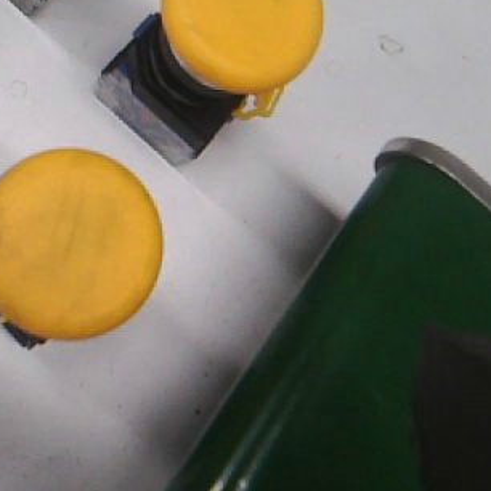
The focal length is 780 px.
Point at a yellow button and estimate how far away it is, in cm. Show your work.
Position in the image: (66, 255)
Edges: (67, 150), (67, 337)
Size in the image = 337 − 150 = 187 px
Actual size ≈ 3.8 cm
Depth = focal length × actual size ÷ size in the image = 780 × 3.8 ÷ 187 = 15.9 cm
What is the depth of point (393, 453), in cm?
17.1
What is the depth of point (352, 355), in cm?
17.3
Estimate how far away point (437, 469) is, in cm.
9.9
